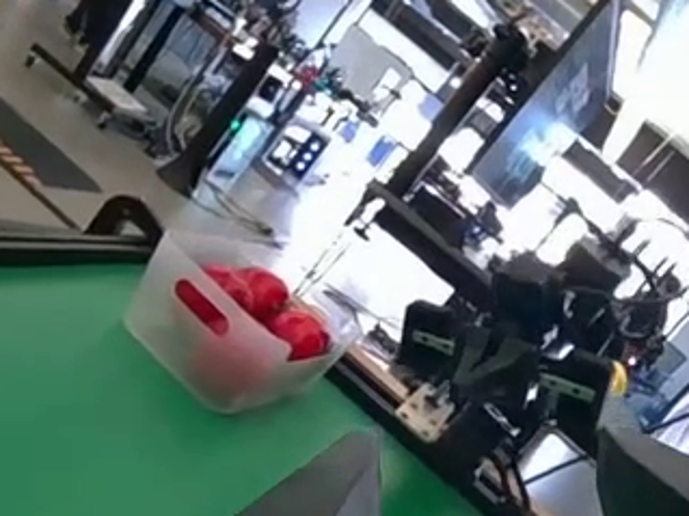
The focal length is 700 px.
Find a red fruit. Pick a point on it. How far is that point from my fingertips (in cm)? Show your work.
Where the fingertips would meet: at (485, 469), depth ~ 11.0 cm
Red fruit: at (307, 329), depth ~ 64.4 cm
Forward = object depth - fingertip depth = 64.4 - 11.0 = 53.4 cm
Right of the fingertips ~ -11.3 cm
Down from the fingertips ~ -3.6 cm
Straight-line distance = sqrt(forward**2 + right**2 + down**2) = sqrt(53.4**2 + (-11.3)**2 + (-3.6)**2) = 54.7 cm
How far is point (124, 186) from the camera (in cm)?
320.9
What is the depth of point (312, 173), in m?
4.546
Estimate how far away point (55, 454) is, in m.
0.393
